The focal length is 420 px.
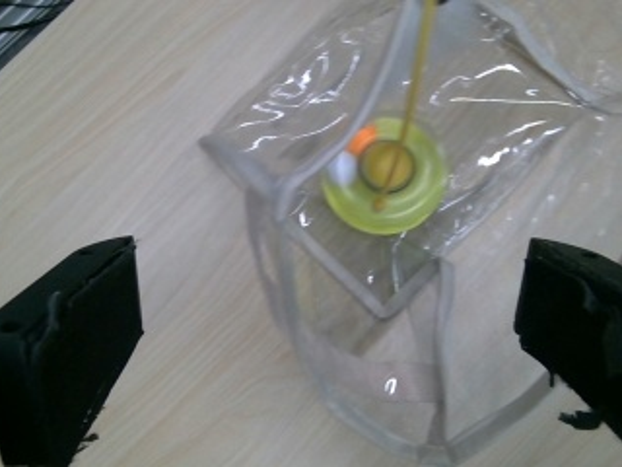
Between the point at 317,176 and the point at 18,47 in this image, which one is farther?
the point at 18,47

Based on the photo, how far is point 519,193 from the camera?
34.8 centimetres

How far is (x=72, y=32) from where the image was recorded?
0.355 metres

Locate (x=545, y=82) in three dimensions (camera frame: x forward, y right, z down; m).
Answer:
(0.356, 0.193, -0.125)

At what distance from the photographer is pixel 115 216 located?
1.123 feet

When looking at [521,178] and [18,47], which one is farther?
[18,47]

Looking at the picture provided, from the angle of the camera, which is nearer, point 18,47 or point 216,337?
point 216,337

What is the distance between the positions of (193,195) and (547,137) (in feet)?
0.964

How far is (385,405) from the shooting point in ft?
1.088

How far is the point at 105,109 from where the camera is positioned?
350 millimetres

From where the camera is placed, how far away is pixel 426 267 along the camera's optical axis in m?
0.325

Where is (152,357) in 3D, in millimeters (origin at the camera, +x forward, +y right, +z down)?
(333, -128, 99)

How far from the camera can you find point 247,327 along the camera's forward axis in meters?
0.336

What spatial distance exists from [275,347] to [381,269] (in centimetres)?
10.5

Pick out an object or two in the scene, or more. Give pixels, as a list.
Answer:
- yellow ring (383, 176)

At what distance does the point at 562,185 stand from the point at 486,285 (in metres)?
0.102

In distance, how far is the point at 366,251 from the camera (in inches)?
13.25

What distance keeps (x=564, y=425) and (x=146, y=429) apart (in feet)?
1.072
